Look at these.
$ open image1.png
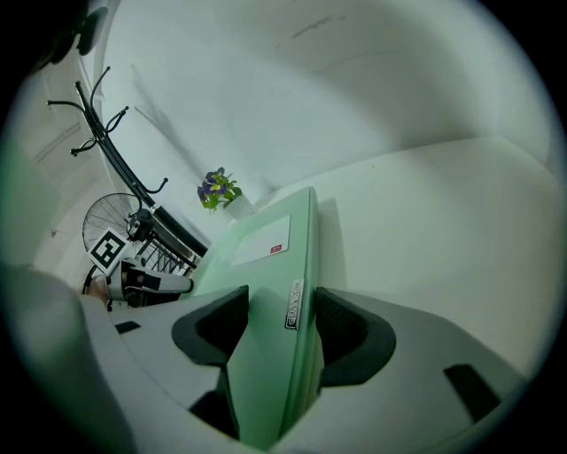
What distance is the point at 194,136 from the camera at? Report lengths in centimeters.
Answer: roughly 35.7 centimeters
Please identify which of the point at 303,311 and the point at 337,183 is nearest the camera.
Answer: the point at 303,311
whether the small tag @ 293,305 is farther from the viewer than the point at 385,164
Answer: nope
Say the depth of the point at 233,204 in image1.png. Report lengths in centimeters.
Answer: roughly 32.7 centimeters
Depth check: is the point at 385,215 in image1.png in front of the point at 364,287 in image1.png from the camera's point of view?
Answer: nope
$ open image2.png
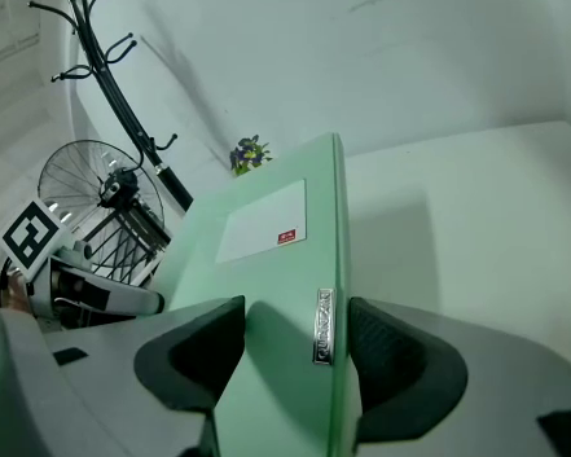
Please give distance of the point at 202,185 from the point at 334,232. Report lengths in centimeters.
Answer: roughly 92.9 centimeters
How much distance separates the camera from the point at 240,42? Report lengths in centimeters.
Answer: roughly 35.9 centimeters
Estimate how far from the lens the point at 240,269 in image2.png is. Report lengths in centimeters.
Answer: roughly 12.3 centimeters
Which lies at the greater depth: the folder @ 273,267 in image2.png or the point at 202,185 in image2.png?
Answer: the point at 202,185 in image2.png
